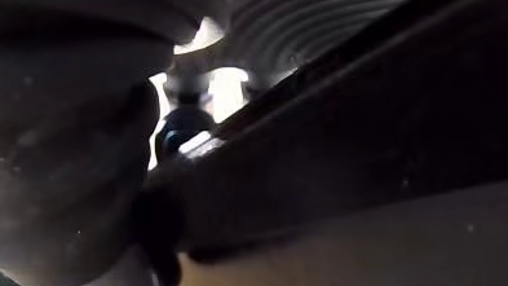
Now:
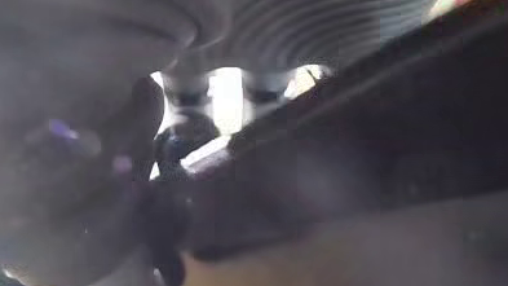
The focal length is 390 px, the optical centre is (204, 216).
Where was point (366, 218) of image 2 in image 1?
moved
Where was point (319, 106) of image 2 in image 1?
on the gripper
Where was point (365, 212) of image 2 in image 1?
moved
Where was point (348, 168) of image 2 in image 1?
moved
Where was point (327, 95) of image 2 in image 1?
on the gripper
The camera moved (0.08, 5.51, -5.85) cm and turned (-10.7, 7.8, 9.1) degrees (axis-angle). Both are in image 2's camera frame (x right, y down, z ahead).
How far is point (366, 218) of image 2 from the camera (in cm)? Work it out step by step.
Same point in image 1: it moved, so can't triangulate
Depth by eye ≈ 8.0 cm
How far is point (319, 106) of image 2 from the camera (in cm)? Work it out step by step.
Same point in image 1: it moves with the camera, so can't triangulate
Depth by eye ≈ 6.9 cm
